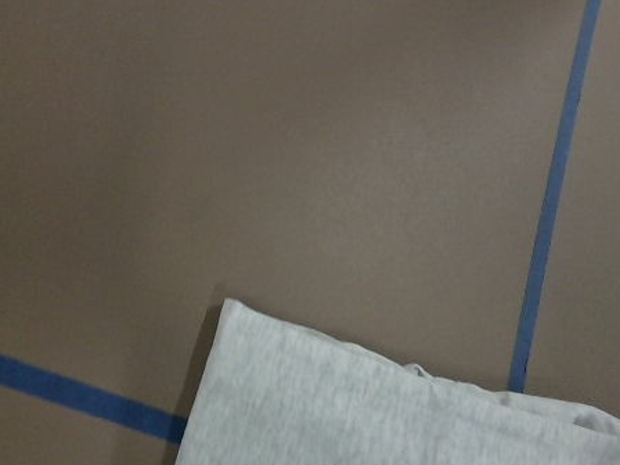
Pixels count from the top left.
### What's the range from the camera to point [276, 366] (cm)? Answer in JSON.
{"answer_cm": 27.1}

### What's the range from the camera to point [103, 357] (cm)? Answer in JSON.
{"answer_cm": 24.5}

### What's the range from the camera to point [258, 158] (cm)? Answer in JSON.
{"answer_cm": 28.9}

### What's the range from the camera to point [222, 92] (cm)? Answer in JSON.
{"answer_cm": 29.0}

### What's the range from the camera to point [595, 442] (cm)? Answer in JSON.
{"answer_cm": 32.7}

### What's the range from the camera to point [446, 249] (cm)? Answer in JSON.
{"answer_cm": 31.8}

